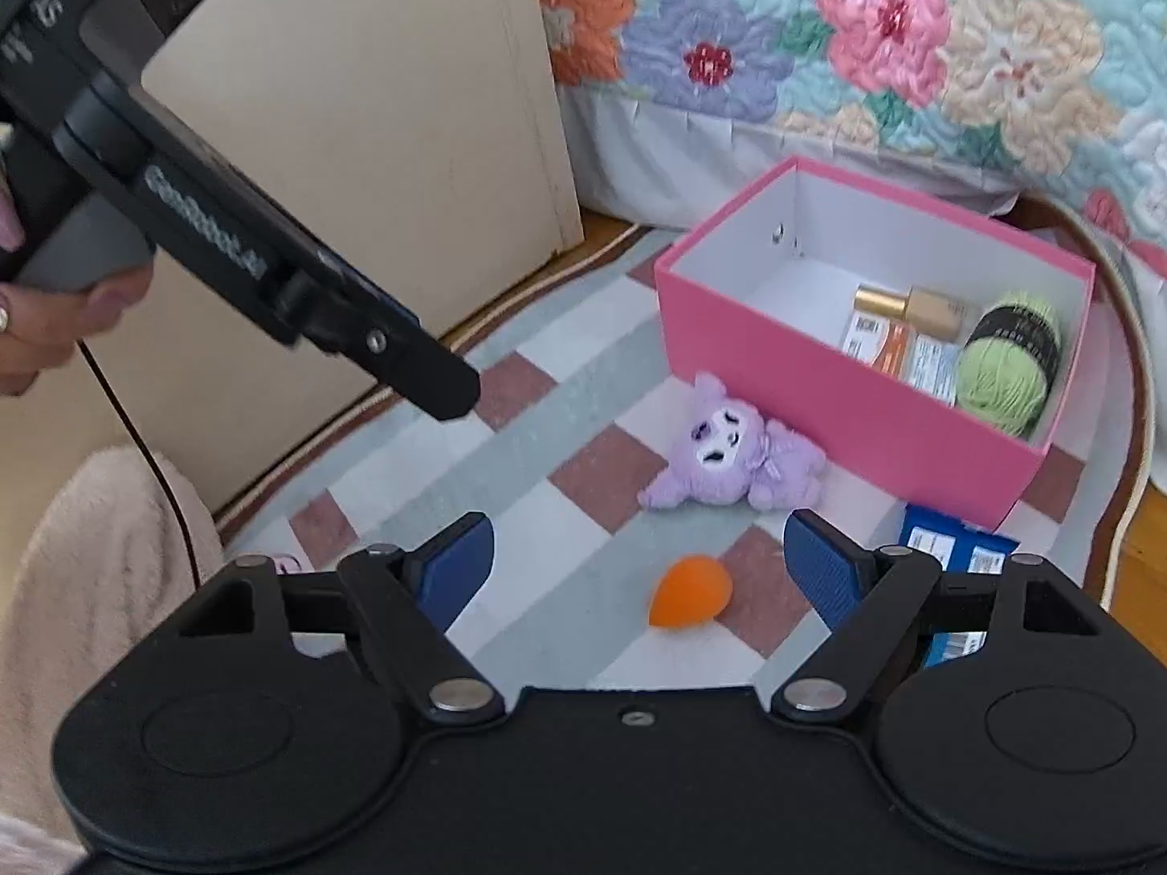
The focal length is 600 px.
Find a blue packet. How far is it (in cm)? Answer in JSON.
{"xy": [956, 545], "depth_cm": 33.7}
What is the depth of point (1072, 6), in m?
0.25
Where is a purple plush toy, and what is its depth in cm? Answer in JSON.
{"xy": [739, 452], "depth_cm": 38.8}
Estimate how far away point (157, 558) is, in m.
0.27
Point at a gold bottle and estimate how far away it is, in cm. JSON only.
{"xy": [907, 304], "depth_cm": 46.8}
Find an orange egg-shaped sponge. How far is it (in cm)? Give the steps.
Position in the image: (691, 590)
Edges: (653, 592), (733, 592)
Apparent size = 733 - 653 = 80 px
Actual size ~ 4.7 cm
Depth = focal length * actual size / apparent size = 600 * 4.7 / 80 = 35.2 cm
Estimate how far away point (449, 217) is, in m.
0.50
